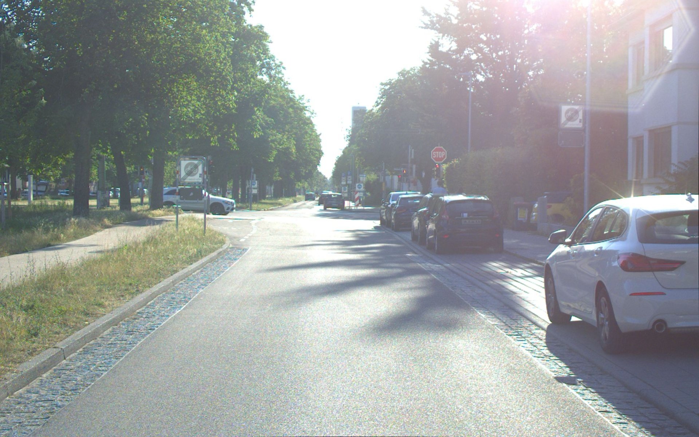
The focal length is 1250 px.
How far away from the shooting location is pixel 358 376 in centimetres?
1009

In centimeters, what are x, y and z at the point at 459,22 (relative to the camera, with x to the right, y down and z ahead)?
(605, -1020, 6681)

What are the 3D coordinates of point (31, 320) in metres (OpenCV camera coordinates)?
(-3.01, 1.01, 11.92)

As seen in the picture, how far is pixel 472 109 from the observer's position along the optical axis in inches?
2555

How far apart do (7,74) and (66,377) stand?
29.3m

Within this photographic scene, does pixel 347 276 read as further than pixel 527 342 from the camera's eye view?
Yes

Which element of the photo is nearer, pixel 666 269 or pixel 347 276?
pixel 666 269

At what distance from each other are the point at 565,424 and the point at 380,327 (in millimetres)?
5353

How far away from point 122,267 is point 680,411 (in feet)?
39.8

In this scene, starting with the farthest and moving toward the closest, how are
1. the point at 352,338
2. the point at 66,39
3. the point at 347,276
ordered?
the point at 66,39 → the point at 347,276 → the point at 352,338

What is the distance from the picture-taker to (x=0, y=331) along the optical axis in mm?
11537

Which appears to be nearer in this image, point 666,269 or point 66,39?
point 666,269

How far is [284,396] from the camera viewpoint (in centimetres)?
897

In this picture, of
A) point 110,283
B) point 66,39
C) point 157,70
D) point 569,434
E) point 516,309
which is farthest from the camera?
point 157,70

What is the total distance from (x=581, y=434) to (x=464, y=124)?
57.6 meters

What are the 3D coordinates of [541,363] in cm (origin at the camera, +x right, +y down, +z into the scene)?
(173, 132, 1110)

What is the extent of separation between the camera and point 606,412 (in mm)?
8833

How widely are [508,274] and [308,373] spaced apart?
1299cm

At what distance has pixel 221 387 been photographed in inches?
374

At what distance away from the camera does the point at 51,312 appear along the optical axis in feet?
43.4

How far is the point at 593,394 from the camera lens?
31.1ft

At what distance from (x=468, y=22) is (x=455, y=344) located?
55.3 m

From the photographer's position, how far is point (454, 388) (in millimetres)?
9614
